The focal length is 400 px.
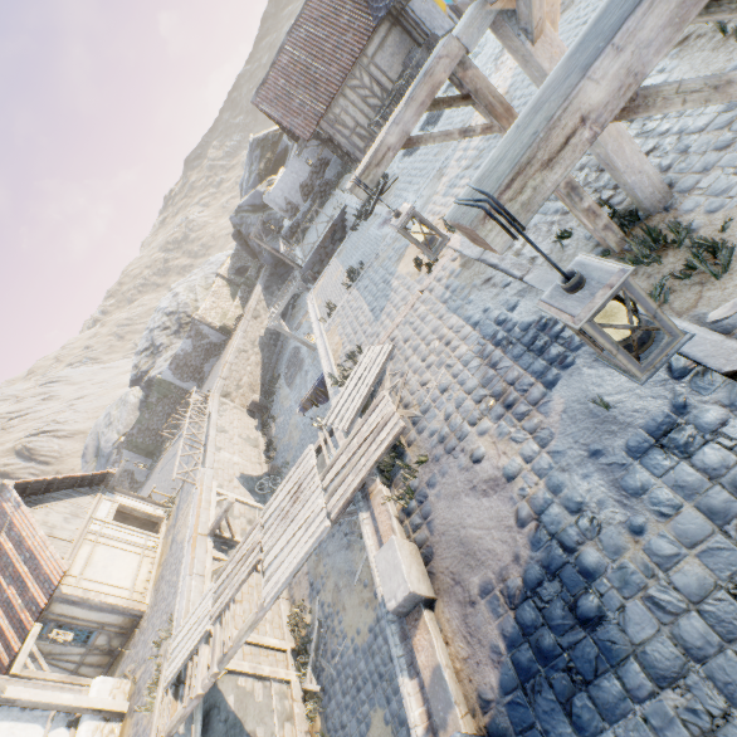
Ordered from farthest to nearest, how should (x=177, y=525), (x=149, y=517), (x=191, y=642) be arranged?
1. (x=149, y=517)
2. (x=177, y=525)
3. (x=191, y=642)

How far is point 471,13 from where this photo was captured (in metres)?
3.48

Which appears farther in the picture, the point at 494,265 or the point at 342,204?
the point at 342,204

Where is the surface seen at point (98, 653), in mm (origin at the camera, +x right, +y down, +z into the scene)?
(-9437, 9962, 13615)

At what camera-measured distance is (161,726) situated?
26.4ft

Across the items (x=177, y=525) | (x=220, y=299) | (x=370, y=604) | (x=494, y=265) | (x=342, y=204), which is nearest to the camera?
(x=494, y=265)

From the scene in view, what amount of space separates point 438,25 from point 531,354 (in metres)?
17.4

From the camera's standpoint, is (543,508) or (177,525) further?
(177,525)

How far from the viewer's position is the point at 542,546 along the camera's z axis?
3841 millimetres

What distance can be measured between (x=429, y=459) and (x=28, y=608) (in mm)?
15236

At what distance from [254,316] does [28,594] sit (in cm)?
2178

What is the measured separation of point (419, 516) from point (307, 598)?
352 inches

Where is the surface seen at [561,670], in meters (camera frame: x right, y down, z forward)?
(1.54, 2.42, 3.23)

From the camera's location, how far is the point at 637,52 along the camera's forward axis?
4.53 ft

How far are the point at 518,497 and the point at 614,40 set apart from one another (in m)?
3.90

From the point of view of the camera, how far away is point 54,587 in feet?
40.5

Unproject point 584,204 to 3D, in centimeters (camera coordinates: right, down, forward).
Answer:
(235, -179, 450)

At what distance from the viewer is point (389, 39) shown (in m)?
18.0

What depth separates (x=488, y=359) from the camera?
5771 mm

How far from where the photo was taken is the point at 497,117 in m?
3.93

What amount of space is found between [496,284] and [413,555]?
4.22 m

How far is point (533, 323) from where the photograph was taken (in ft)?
17.7

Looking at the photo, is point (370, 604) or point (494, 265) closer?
point (494, 265)
